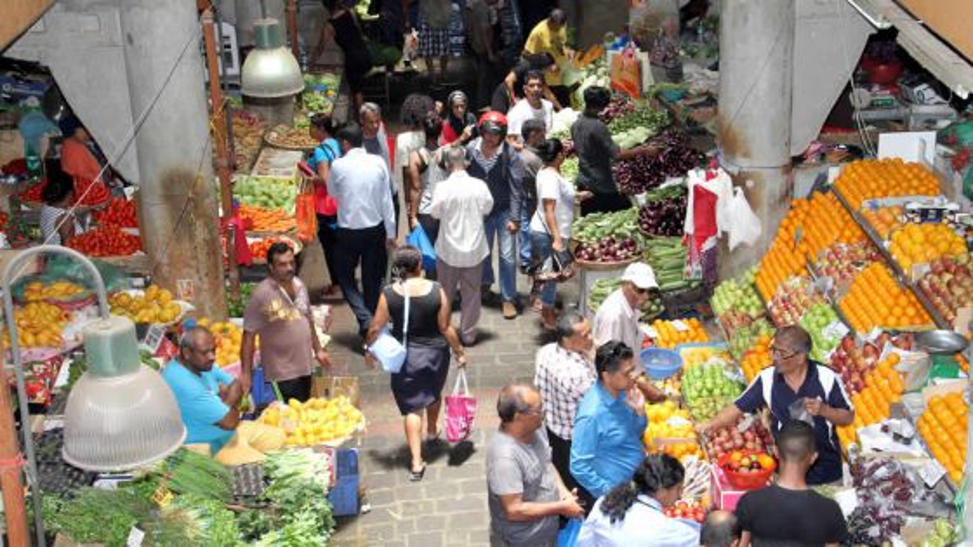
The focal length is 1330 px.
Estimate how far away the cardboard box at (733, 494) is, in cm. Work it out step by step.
Edge pixels: (713, 465), (755, 488)
Actual size ~ 29.9 cm
Size in pixels = sqrt((755 - 713)**2 + (488 - 465)**2) = 48 px
Depth = focal length * actual size / size in pixels = 1330 * 29.9 / 48 = 828.5 cm
